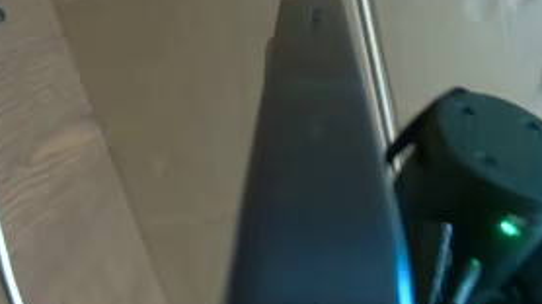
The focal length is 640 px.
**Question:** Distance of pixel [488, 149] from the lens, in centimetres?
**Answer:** 21.9

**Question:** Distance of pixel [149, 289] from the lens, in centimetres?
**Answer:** 102.2

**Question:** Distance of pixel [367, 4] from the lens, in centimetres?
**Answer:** 94.1

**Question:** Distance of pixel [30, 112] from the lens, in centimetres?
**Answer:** 79.0

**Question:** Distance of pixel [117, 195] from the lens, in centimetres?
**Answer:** 99.5

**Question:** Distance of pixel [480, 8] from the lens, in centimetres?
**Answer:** 93.7

